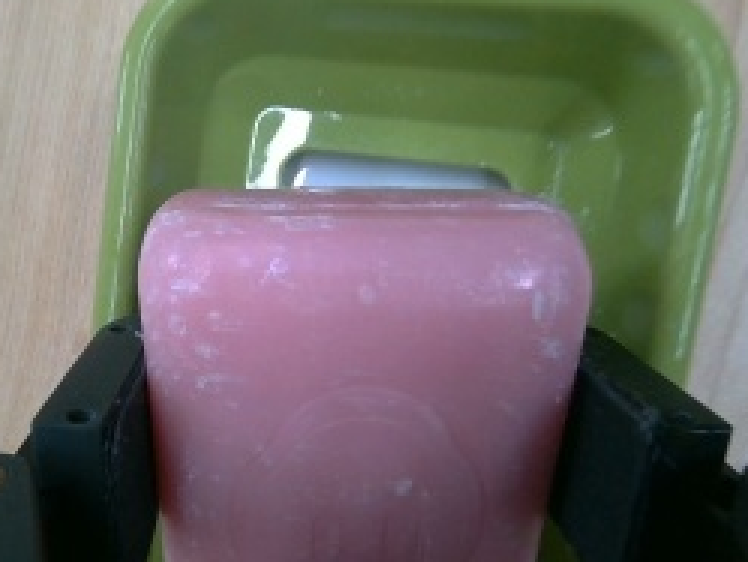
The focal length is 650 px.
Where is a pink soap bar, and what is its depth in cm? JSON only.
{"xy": [364, 314], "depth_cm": 7.1}
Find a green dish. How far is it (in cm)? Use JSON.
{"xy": [560, 88], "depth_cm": 10.6}
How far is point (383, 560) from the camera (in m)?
0.080
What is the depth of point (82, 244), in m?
0.143
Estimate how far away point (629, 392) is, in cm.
7.5
